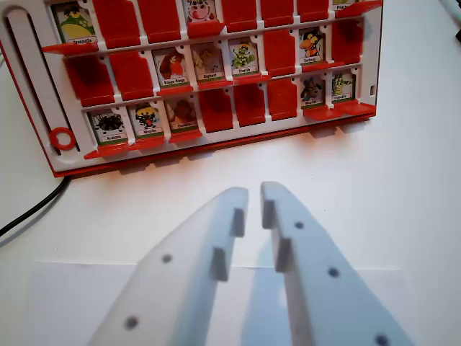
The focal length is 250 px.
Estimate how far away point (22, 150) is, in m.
0.236
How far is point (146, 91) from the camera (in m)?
0.206
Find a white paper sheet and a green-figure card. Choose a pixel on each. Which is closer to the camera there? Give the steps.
White paper sheet: at (57, 303), depth ≈ 18.9 cm
Green-figure card: at (245, 56), depth ≈ 21.7 cm
Comparison: 18.9 < 21.7
Closer: white paper sheet
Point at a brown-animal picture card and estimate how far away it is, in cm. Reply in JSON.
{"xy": [173, 68], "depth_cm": 21.2}
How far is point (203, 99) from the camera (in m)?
0.219
